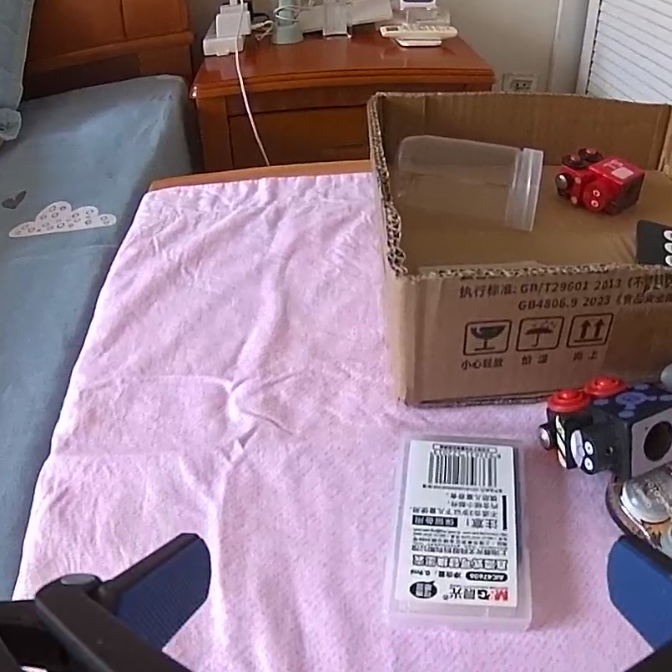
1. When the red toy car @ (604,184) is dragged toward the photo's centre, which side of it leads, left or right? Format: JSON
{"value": "left"}
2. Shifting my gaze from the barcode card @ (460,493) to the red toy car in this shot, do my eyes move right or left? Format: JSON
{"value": "right"}
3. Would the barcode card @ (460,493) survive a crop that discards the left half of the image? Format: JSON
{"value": "yes"}
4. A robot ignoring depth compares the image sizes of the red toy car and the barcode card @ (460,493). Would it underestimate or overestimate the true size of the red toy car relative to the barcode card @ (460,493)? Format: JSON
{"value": "underestimate"}
